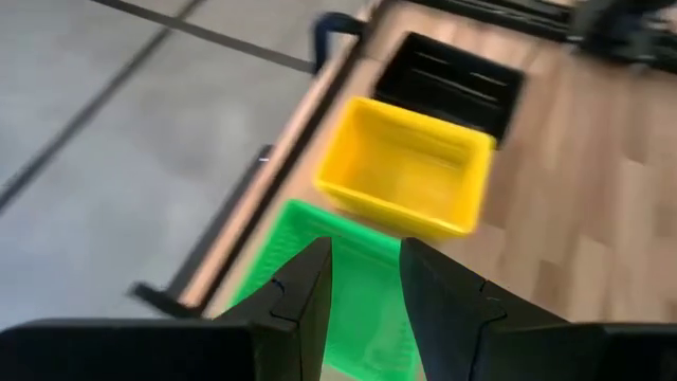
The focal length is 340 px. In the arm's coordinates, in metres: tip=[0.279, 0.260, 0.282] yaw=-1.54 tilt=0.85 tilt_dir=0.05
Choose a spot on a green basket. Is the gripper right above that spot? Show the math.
Green basket: pixel (370, 349)
Where the gripper would land: (358, 337)
Error right in the picture ≈ 0.012 m
Error up in the picture ≈ -0.011 m
Picture right, in the arm's axes = (cos(yaw), sin(yaw)) = (cos(-1.54), sin(-1.54)) = (0.031, -1.000)
Picture up, in the arm's axes = (-sin(yaw), cos(yaw)) = (1.000, 0.031)
Move = error right · picture right + error up · picture up = 0.012 · (0.031, -1.000) + (-0.011) · (1.000, 0.031) = (-0.011, -0.012) m
Goal = tip + move = (0.279, 0.260) + (-0.011, -0.012) = (0.268, 0.248) m
Distance to move = √((-0.011)² + (-0.012)²) = 0.016 m
Lined up (within 0.02 m)? 0.016 < 0.02, so yes
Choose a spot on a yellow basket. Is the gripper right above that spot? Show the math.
Yellow basket: pixel (403, 174)
Where the gripper would land: (358, 337)
Error right in the picture ≈ 0.057 m
Error up in the picture ≈ 0.176 m
Picture right, in the arm's axes = (cos(yaw), sin(yaw)) = (cos(-1.54), sin(-1.54)) = (0.031, -1.000)
Picture up, in the arm's axes = (-sin(yaw), cos(yaw)) = (1.000, 0.031)
Move = error right · picture right + error up · picture up = 0.057 · (0.031, -1.000) + 0.176 · (1.000, 0.031) = (0.178, -0.052) m
Goal = tip + move = (0.279, 0.260) + (0.178, -0.052) = (0.457, 0.208) m
Distance to move = √(0.178² + (-0.052)²) = 0.185 m
Lined up (within 0.02 m)? 0.185 ≥ 0.02, so no
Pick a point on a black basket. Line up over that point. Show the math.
Black basket: pixel (438, 80)
Where the gripper would land: (358, 337)
Error right in the picture ≈ 0.118 m
Error up in the picture ≈ 0.320 m
Picture right, in the arm's axes = (cos(yaw), sin(yaw)) = (cos(-1.54), sin(-1.54)) = (0.031, -1.000)
Picture up, in the arm's axes = (-sin(yaw), cos(yaw)) = (1.000, 0.031)
Move = error right · picture right + error up · picture up = 0.118 · (0.031, -1.000) + 0.320 · (1.000, 0.031) = (0.324, -0.108) m
Goal = tip + move = (0.279, 0.260) + (0.324, -0.108) = (0.603, 0.152) m
Distance to move = √(0.324² + (-0.108)²) = 0.342 m
Already lined up (within 0.02 m)? 0.342 ≥ 0.02, so no
